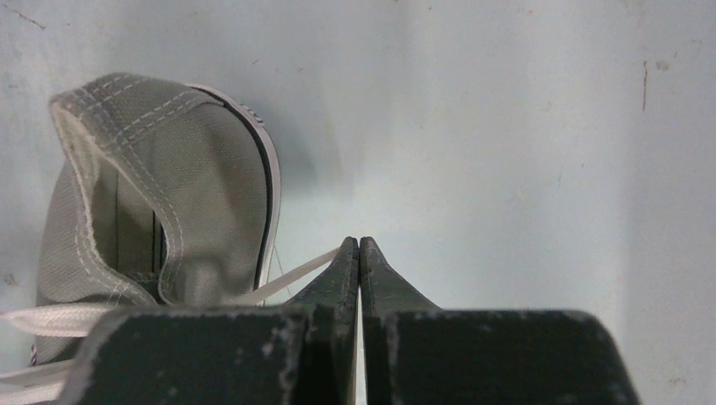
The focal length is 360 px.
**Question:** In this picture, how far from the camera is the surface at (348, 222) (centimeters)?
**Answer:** 17.5 centimeters

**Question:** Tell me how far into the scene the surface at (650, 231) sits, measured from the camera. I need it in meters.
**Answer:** 0.204 meters

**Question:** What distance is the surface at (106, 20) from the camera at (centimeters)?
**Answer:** 14.5 centimeters

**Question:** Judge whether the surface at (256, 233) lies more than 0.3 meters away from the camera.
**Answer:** nope

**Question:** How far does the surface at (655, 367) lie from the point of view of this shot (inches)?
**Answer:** 8.7 inches

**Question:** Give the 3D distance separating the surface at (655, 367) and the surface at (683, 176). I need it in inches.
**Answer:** 4.6 inches

